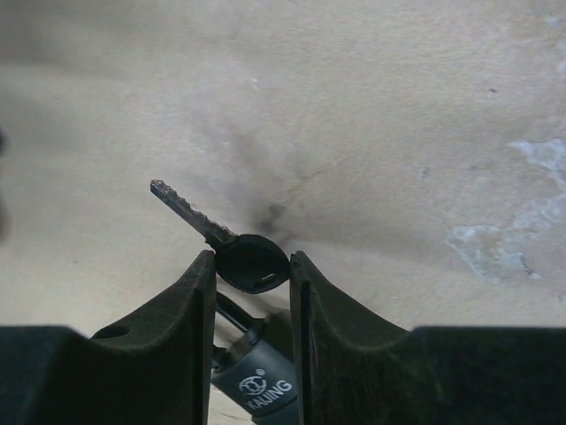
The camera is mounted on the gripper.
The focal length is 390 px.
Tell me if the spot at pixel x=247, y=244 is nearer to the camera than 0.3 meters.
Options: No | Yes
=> Yes
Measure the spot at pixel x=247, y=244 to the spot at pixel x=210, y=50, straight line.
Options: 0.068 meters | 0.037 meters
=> 0.068 meters
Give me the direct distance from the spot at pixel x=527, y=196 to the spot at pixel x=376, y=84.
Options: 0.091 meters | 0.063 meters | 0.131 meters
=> 0.063 meters
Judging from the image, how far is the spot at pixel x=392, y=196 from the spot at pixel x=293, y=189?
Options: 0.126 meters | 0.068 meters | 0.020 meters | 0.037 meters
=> 0.037 meters
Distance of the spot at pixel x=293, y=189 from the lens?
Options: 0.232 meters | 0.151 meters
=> 0.151 meters
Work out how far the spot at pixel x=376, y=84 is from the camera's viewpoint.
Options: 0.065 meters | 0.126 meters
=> 0.126 meters
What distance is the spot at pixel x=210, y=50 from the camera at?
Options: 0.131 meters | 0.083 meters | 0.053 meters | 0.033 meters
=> 0.131 meters
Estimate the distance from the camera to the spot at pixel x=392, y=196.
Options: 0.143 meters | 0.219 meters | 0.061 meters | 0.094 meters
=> 0.143 meters
